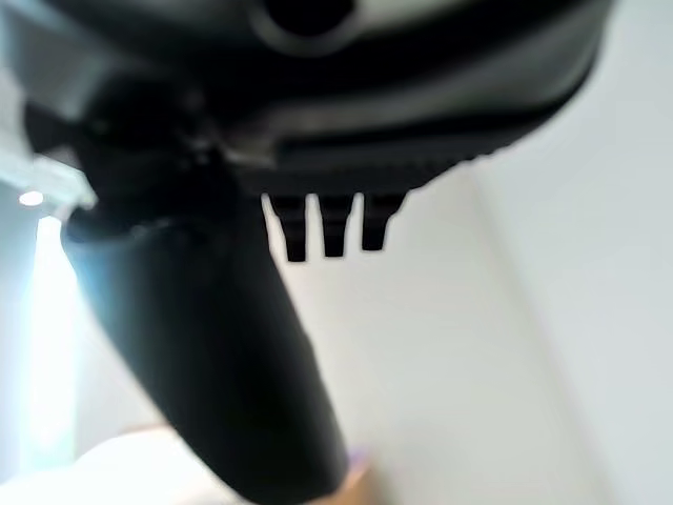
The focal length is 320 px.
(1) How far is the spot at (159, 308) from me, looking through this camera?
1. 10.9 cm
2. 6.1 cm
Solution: 2
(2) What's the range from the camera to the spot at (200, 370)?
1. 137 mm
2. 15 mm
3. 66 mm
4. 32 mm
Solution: 3
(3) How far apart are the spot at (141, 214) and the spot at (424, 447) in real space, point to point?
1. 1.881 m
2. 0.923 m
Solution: 2
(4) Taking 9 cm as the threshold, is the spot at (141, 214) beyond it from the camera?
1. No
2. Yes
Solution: 1
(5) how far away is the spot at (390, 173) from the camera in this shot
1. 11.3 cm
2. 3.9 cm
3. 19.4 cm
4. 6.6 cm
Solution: 4
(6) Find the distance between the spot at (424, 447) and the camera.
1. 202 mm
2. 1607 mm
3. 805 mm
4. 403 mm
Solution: 3
